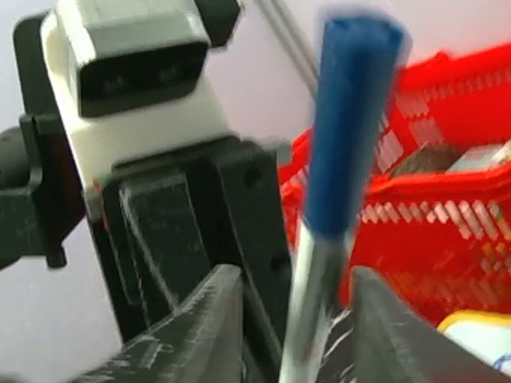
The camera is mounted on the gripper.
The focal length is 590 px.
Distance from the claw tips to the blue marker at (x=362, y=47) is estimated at 8.1 cm.
